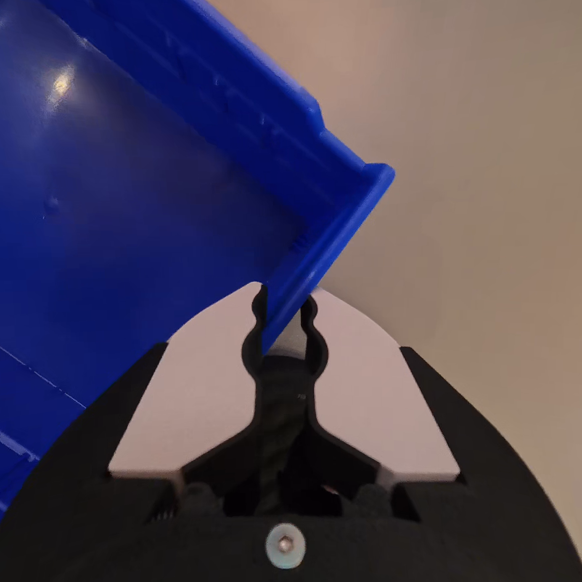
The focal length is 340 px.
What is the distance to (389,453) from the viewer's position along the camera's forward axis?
0.213ft

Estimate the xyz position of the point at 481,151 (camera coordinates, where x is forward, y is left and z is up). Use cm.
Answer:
(22.2, -12.0, 8.6)

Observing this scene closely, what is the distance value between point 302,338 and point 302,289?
10.3 centimetres

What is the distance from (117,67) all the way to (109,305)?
137mm

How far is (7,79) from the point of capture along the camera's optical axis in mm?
197

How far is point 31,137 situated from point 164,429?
21.6 centimetres

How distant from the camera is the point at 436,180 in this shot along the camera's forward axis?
22.2cm

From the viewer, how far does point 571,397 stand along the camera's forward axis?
0.232 meters

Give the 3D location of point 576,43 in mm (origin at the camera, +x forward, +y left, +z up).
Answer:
(222, -175, 150)

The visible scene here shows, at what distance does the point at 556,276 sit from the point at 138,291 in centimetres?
27.2

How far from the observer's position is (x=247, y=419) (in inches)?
2.81

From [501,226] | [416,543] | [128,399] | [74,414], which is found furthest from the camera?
[501,226]

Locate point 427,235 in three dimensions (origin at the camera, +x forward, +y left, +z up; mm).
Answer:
(223, -88, 33)

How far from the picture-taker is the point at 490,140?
22.2cm

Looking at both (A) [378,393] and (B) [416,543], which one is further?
(A) [378,393]

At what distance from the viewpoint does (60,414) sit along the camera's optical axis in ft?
0.651

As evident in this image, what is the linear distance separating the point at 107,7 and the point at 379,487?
21.1 centimetres

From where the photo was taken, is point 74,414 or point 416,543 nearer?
point 416,543

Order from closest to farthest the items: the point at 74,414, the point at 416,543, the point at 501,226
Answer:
the point at 416,543 < the point at 74,414 < the point at 501,226

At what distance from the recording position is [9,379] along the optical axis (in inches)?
7.64

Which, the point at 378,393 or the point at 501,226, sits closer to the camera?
the point at 378,393

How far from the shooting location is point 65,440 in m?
0.066

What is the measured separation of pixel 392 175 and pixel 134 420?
0.115 m
